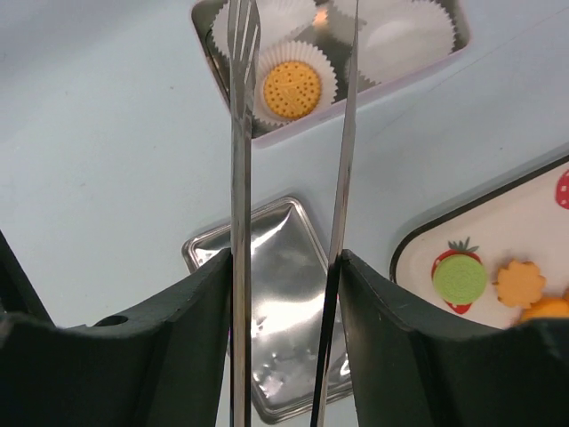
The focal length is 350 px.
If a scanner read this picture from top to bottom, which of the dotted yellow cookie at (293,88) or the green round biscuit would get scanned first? the dotted yellow cookie
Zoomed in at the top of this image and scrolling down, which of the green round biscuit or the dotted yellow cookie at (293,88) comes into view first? the dotted yellow cookie
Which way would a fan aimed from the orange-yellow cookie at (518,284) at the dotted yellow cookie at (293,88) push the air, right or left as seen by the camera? left
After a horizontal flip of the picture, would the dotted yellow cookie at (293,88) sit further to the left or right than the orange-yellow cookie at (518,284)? right
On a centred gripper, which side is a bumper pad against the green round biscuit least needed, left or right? left
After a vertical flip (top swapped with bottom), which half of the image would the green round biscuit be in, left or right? right
